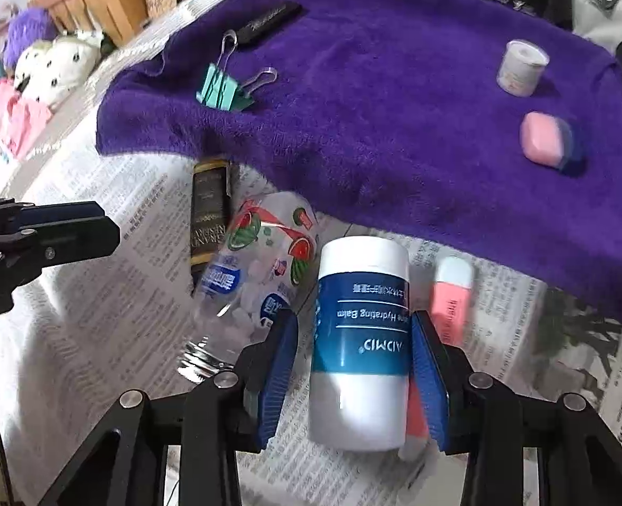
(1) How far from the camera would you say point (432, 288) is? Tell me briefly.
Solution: That's 5 inches.
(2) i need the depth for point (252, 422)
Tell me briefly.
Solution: Somewhere near 3 inches.
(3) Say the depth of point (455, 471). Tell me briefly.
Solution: It's about 4 inches away.
